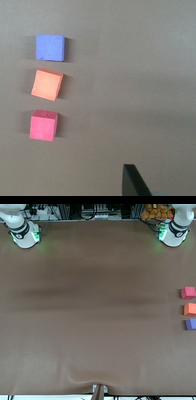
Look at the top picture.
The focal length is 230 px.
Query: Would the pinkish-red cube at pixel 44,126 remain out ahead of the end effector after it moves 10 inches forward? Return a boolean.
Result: true
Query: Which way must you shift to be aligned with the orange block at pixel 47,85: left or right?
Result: Looks like left.
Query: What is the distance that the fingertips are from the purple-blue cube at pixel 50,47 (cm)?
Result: That's about 41.5 centimeters.
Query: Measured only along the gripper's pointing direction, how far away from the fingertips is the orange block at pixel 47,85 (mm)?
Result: Roughly 405 millimeters ahead of the tips.
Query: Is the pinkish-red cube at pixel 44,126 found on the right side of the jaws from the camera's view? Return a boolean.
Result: false
